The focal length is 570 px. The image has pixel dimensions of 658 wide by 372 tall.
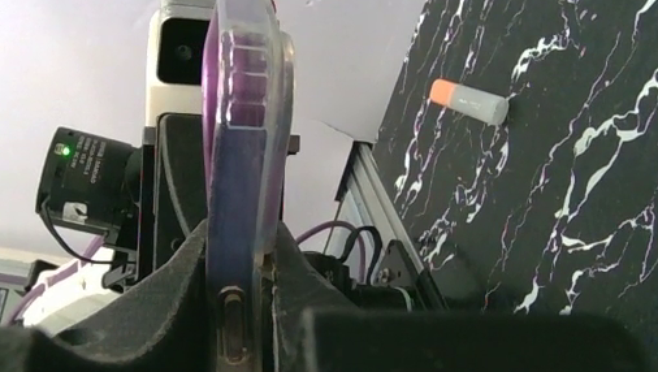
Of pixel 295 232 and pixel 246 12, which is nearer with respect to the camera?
pixel 246 12

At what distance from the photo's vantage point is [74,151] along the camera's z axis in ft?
1.036

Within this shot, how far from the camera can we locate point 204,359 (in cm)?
10.7

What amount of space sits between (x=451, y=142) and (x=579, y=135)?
6.74 inches

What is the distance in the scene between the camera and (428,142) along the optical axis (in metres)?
0.596

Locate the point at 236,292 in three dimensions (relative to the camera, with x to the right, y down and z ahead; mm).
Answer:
(-18, 20, 105)

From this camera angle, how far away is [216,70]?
9.5 cm

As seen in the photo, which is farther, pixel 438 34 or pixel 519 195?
pixel 438 34

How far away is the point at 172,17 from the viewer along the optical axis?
25.7 centimetres

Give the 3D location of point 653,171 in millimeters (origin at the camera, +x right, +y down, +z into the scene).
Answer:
(174, -8, 322)

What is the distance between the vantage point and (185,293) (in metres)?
0.092

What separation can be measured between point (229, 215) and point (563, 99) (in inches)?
14.06

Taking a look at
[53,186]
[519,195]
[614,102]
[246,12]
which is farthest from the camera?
[519,195]

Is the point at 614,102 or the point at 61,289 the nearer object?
the point at 614,102

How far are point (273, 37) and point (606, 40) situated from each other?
13.48 inches

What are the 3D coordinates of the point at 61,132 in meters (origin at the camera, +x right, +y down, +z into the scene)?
(-0.161, -0.032, 0.323)

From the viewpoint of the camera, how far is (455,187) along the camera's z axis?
523 mm

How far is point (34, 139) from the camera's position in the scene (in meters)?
0.706

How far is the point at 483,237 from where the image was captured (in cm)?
46.7

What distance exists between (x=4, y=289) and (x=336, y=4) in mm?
676

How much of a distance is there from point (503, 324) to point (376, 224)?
2.165ft

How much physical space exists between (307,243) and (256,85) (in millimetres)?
788

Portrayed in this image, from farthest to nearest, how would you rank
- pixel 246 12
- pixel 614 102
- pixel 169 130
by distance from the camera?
pixel 614 102
pixel 169 130
pixel 246 12
